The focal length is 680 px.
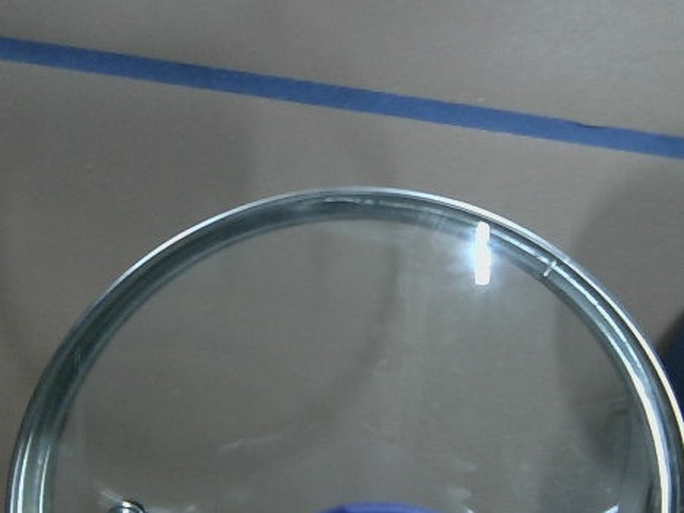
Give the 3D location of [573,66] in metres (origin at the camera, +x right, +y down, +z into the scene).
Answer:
(0.103, -0.085, 0.305)

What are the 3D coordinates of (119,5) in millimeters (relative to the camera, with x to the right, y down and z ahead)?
(-96, -108, 287)

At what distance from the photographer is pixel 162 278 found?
20.4 centimetres

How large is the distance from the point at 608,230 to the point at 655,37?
0.089 m

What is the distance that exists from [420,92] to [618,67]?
9.0 centimetres

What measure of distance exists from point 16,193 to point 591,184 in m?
0.252

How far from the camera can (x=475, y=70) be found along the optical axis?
0.302m

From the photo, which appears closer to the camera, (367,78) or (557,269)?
(557,269)

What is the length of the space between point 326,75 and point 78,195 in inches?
4.71

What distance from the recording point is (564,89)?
305 mm

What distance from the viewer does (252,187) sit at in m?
0.295

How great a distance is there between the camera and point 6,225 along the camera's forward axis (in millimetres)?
287

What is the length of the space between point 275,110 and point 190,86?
0.125 feet

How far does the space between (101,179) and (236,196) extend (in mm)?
58

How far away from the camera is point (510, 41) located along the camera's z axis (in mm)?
302

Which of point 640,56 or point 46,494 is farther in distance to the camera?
point 640,56

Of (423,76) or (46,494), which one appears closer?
(46,494)

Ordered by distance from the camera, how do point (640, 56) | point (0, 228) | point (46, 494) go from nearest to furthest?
point (46, 494) → point (0, 228) → point (640, 56)

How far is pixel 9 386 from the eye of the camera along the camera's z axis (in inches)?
11.42

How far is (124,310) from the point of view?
193 mm

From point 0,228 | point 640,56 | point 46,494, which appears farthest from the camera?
point 640,56

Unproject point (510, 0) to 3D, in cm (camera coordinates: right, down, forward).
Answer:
(7.5, -11.3, 30.1)

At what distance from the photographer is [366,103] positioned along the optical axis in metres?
0.298
